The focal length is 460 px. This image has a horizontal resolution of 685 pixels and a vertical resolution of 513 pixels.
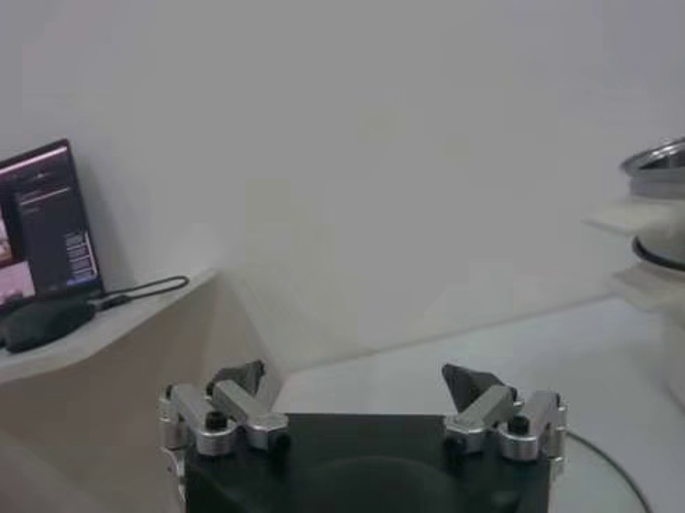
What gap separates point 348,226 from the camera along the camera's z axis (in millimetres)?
687

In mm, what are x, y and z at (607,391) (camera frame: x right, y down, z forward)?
(254, 129, 440)

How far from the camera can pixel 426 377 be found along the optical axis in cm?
57.6

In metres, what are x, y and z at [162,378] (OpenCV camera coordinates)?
(-0.304, 0.206, 0.767)

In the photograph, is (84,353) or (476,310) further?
(476,310)

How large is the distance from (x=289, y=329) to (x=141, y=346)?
260 millimetres

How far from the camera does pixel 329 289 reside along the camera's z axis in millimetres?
705

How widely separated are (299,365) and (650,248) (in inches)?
20.32

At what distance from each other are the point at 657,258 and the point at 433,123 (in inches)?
14.76

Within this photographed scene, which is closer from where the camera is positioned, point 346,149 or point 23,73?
point 346,149

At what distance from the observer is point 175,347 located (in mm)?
756

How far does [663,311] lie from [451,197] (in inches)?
14.40

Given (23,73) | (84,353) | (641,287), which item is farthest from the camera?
(23,73)

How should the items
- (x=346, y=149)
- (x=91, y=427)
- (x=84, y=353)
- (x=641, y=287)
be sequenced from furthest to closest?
(x=91, y=427)
(x=346, y=149)
(x=84, y=353)
(x=641, y=287)

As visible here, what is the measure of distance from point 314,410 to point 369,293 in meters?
0.200

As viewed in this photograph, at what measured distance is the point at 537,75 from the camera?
62.5cm

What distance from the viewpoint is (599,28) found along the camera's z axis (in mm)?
609

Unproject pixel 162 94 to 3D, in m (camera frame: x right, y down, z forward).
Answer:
(-0.274, -0.246, 0.696)

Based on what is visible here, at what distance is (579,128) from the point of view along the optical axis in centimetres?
62.9

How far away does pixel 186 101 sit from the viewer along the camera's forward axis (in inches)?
27.28

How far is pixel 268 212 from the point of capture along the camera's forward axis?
0.700 meters

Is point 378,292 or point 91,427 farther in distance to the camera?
point 91,427

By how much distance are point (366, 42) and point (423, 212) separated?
251mm
